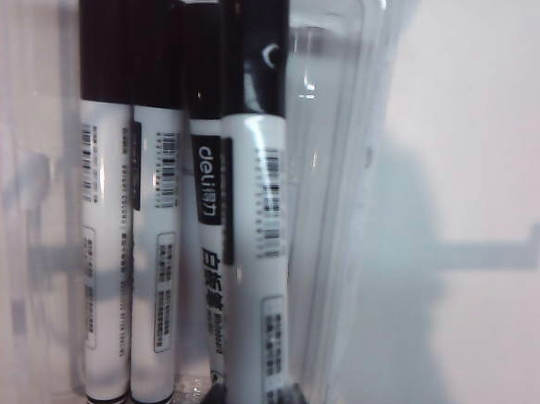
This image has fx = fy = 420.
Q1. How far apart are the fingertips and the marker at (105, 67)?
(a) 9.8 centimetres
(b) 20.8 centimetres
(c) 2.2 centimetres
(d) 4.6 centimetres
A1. a

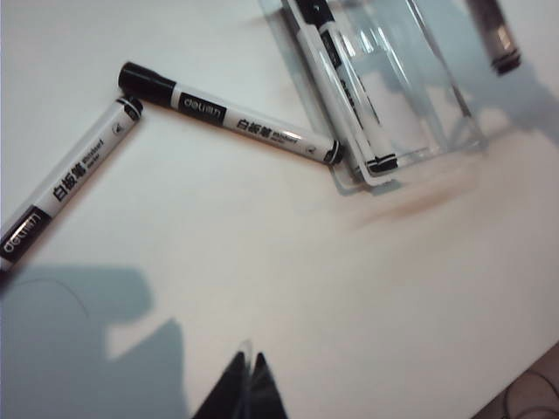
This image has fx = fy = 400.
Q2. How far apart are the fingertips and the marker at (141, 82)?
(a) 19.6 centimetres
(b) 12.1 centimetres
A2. a

